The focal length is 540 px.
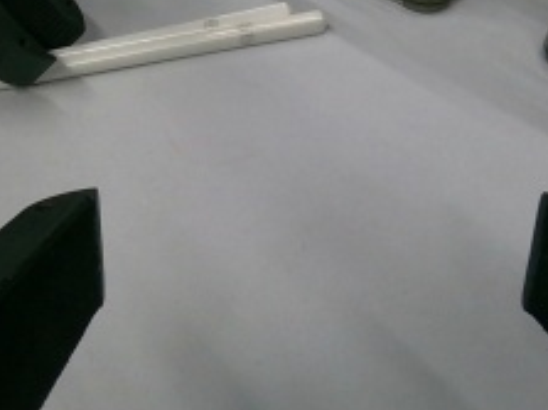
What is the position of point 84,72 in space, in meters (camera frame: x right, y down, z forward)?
(-0.073, -0.051, 0.200)

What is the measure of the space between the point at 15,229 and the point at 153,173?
9.4 centimetres

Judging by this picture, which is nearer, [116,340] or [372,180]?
[116,340]

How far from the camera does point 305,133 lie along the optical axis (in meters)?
0.174

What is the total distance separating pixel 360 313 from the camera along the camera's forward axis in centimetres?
13.6

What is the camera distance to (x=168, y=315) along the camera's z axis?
140mm

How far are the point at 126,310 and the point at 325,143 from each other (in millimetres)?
79

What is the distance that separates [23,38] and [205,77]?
0.065 metres

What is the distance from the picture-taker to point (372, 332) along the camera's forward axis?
13.3 centimetres

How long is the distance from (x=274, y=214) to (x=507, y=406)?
75 mm

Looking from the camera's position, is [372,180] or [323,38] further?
[323,38]

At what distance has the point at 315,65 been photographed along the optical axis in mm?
194

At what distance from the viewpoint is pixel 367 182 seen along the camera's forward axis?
0.525 ft

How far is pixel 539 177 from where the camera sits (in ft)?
0.514

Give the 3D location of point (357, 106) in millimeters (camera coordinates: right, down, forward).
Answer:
(28, -33, 179)

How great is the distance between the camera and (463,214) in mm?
151
